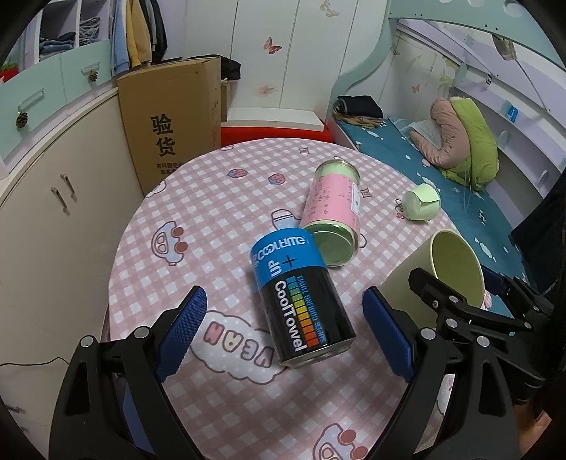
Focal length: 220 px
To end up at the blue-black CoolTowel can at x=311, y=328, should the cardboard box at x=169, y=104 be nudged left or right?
Right.
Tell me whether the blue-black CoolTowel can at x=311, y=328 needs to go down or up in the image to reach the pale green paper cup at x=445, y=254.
Up.
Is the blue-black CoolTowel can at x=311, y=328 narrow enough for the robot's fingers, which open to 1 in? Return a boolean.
False
